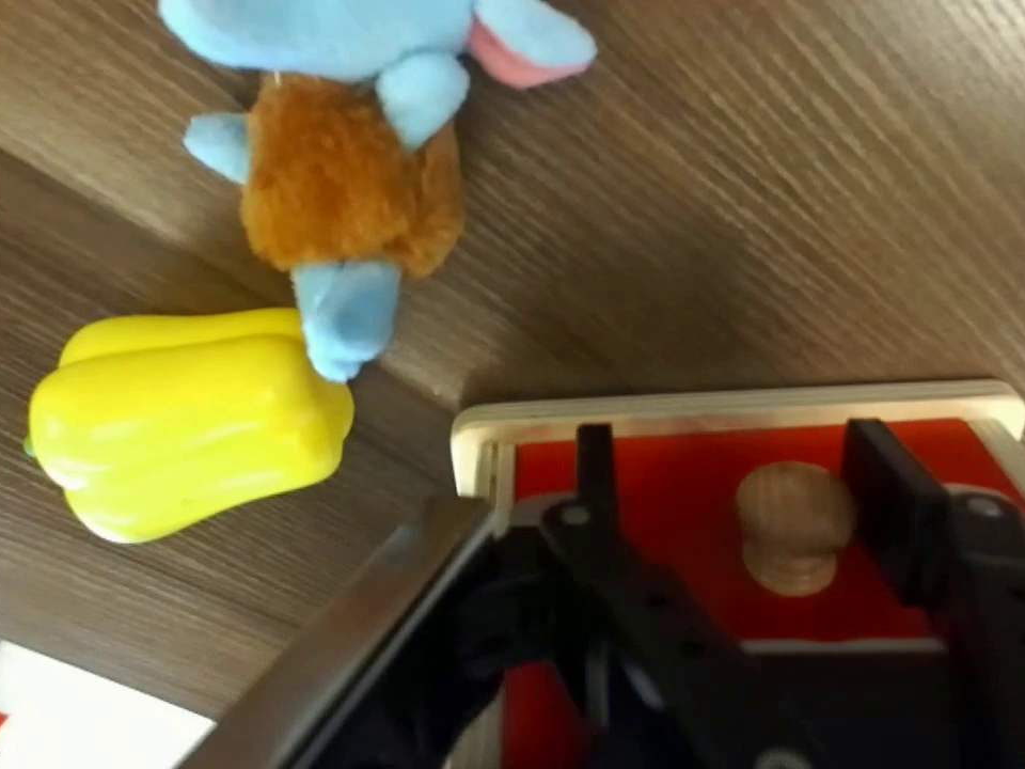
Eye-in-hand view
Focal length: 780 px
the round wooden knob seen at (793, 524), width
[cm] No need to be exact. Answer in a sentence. The true width of the round wooden knob seen at (793, 524) is 2cm.
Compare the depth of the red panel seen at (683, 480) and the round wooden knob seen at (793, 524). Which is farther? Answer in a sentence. Between the red panel seen at (683, 480) and the round wooden knob seen at (793, 524), the greater distance from the camera belongs to the red panel.
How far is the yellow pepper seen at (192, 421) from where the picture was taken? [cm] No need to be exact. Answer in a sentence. The z-distance from the camera to the yellow pepper seen at (192, 421) is 16cm.
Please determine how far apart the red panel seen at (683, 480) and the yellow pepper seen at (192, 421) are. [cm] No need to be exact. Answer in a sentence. A straight line from the red panel seen at (683, 480) to the yellow pepper seen at (192, 421) would be 11cm long.
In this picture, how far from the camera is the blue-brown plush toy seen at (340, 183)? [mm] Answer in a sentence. The distance between the lens and the blue-brown plush toy seen at (340, 183) is 138mm.
